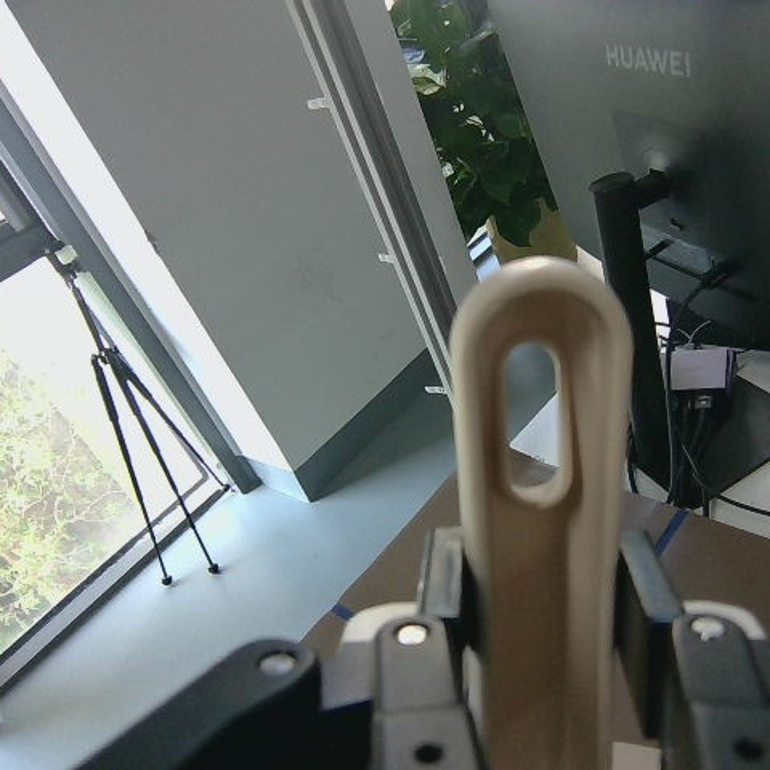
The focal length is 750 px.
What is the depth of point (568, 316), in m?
0.127
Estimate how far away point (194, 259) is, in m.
1.677
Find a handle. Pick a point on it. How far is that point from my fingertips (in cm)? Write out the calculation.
Where the fingertips would meet: at (541, 565), depth: about 15.9 cm
Handle: at (541, 544), depth: about 14.4 cm
Forward = object depth - fingertip depth = 14.4 - 15.9 = -1.5 cm
Right of the fingertips: about -0.1 cm
Down from the fingertips: about -0.8 cm
Straight-line distance = sqrt(forward^2 + right^2 + down^2) = sqrt((-1.5)^2 + (-0.1)^2 + (-0.8)^2) = 1.7 cm
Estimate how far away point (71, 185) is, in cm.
164.3
